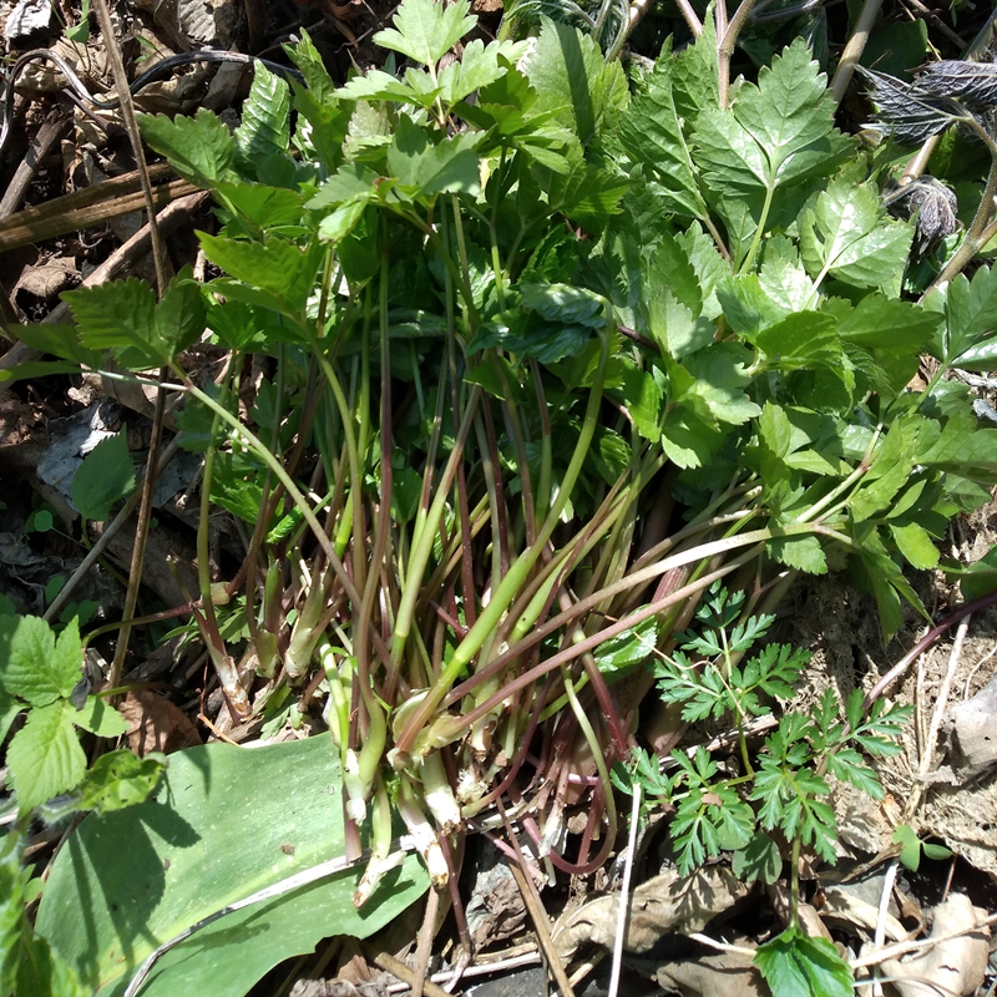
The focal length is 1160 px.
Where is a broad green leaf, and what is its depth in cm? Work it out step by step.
Position in the image: (662, 140)
Opposite edges: (666, 42), (683, 214)
Span in pixels = sqrt((683 - 666)**2 + (214 - 42)**2) = 173 px
Real span ~ 6.6 cm
Depth = focal length * real span / span in pixels = 1160 * 6.6 / 173 = 44.3 cm
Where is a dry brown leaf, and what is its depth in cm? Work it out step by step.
Position in the image: (651, 911)
Opposite edges: (553, 941), (748, 886)
Span in pixels = sqrt((748 - 553)**2 + (941 - 886)**2) = 203 px
Real span ~ 8.0 cm
Depth = focal length * real span / span in pixels = 1160 * 8.0 / 203 = 45.7 cm
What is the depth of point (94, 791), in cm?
42.0
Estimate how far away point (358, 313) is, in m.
0.437
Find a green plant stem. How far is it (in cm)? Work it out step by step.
Position in the image: (512, 575)
Opposite edges: (404, 754), (606, 335)
Span in pixels = sqrt((606 - 404)**2 + (754 - 335)**2) = 465 px
Real span ~ 16.9 cm
Depth = focal length * real span / span in pixels = 1160 * 16.9 / 465 = 42.2 cm
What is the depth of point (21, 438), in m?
0.527
